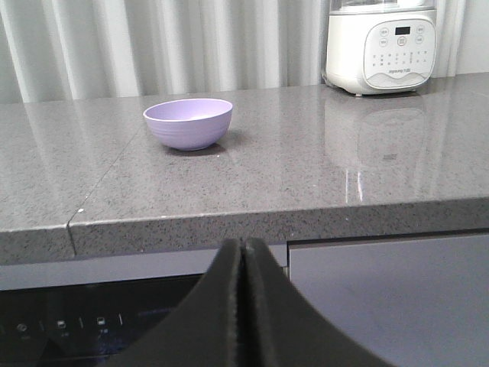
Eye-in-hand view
Fingertips to the bowl at (x=191, y=124), what's the distance? Tell me briefly.
Something like 40.6 cm.
